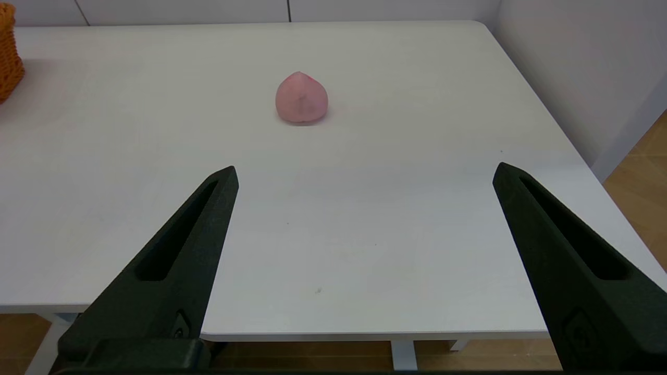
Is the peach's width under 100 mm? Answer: yep
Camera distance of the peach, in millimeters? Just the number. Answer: 395
